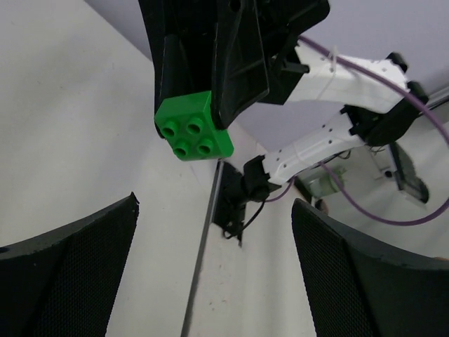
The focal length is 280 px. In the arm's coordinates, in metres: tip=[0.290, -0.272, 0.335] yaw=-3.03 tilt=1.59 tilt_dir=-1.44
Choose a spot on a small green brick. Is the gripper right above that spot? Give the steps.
Small green brick: pixel (183, 119)
Spot straight below the gripper: (32, 310)
Gap right in the picture ≈ -0.031 m, ignoring height (the point only appears right of the landing spot because of the viewpoint)
Gap up in the picture ≈ 0.037 m
Picture right, in the arm's axes = (cos(yaw), sin(yaw)) = (cos(-3.03), sin(-3.03)) = (-0.994, -0.111)
Picture up, in the arm's axes = (-sin(yaw), cos(yaw)) = (0.111, -0.994)
Move = gap right * picture right + gap up * picture up = -0.031 * (-0.994, -0.111) + 0.037 * (0.111, -0.994) = (0.035, -0.033) m
Target = tip + move = (0.290, -0.272) + (0.035, -0.033) = (0.325, -0.305) m
Distance to move = sqrt(0.035^2 + (-0.033)^2) = 0.048 m
Lined up (within 0.02 m)? 0.048 >= 0.02, so no
